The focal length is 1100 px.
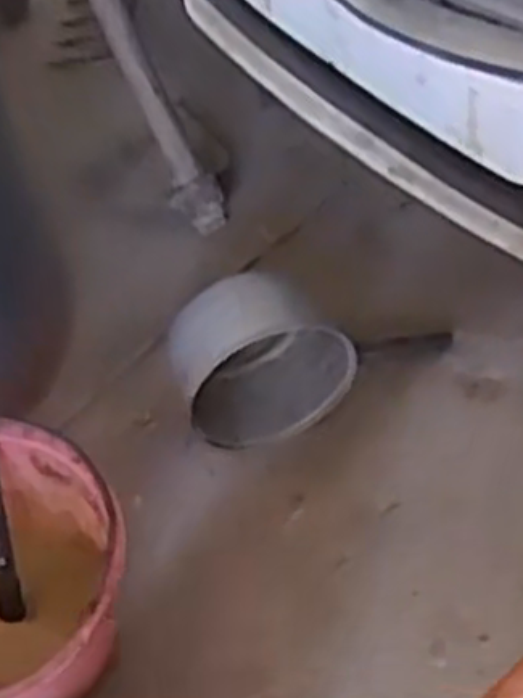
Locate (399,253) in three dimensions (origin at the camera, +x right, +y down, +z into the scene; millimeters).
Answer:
(172, -116, 1378)

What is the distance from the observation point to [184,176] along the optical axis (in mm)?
1402

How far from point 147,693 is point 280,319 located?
1.371 ft

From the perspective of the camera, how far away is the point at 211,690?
113.3 cm

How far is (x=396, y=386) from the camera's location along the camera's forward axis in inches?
51.77

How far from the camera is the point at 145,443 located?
129.5cm

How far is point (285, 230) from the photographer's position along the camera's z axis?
4.980 feet

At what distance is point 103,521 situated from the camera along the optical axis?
3.584 feet

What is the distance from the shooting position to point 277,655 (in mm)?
1161

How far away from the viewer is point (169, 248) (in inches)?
58.81

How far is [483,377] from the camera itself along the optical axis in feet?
4.397

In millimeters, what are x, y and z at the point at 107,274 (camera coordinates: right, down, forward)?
(-183, -86, 1362)

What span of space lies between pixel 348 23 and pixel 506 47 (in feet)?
0.507

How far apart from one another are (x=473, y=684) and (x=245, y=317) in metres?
0.459

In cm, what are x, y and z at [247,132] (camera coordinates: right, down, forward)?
(-1.7, -28.4, 153.1)

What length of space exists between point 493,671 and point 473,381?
0.364m

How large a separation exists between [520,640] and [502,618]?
3.3 cm
